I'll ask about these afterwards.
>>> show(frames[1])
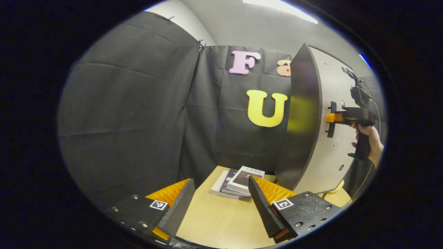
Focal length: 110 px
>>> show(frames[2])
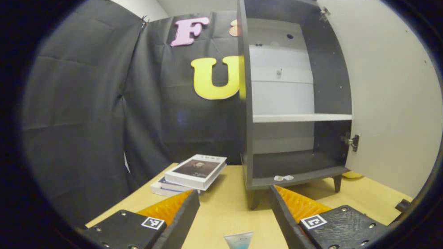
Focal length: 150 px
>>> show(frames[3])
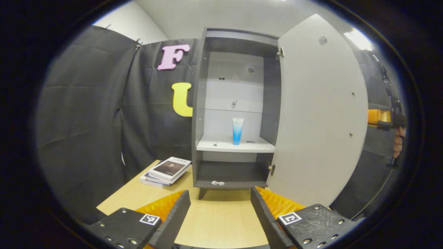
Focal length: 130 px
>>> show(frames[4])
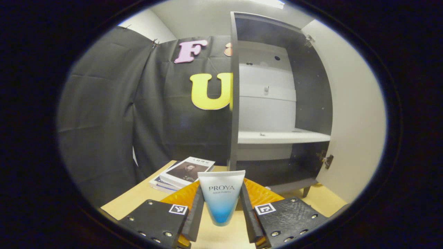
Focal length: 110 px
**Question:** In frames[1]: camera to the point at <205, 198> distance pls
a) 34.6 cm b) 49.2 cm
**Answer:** b) 49.2 cm

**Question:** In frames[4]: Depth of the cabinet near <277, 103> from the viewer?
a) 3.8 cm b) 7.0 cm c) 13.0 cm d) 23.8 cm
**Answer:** d) 23.8 cm

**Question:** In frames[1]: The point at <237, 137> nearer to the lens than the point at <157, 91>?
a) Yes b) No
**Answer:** b) No

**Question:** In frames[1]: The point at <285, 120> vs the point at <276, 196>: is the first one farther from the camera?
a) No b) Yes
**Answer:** b) Yes

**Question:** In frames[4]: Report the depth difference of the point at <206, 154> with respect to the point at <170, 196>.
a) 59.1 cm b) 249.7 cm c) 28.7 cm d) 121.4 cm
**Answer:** c) 28.7 cm

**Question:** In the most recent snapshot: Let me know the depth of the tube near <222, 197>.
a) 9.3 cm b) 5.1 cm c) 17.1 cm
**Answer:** a) 9.3 cm

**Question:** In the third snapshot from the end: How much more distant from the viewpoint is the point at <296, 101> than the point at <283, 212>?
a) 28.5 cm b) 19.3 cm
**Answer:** b) 19.3 cm

